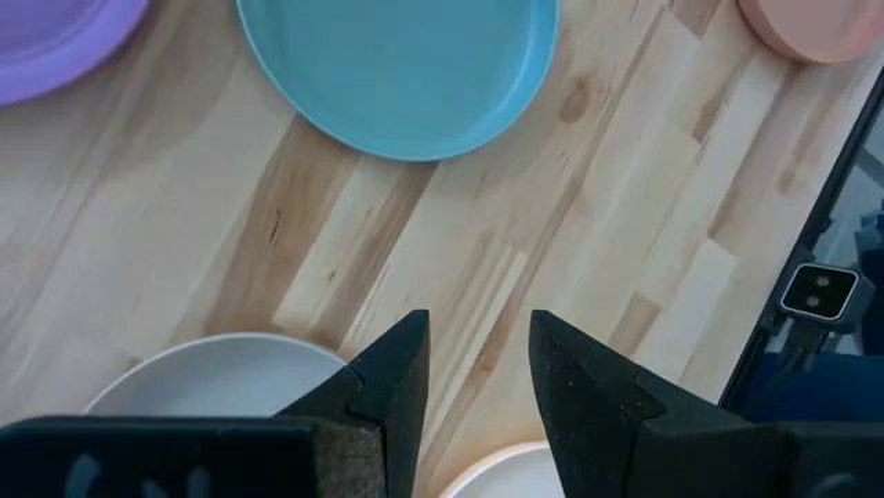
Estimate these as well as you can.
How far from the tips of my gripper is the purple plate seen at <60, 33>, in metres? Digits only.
0.258
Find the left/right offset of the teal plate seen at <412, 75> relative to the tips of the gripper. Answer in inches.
left by 1.2
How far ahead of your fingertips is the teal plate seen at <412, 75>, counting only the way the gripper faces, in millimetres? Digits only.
197
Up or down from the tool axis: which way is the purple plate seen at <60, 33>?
up
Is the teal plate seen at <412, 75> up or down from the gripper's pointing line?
up
